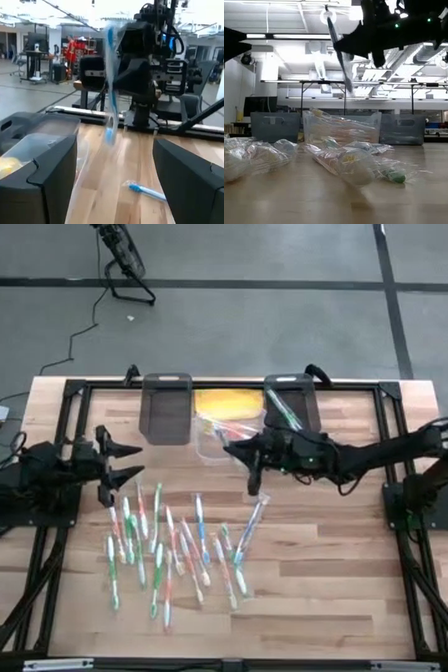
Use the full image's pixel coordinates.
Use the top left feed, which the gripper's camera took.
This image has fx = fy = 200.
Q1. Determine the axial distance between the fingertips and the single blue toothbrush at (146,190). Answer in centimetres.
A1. Approximately 23.1 cm

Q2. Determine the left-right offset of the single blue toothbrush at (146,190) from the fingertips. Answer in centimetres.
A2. 8.8 cm right

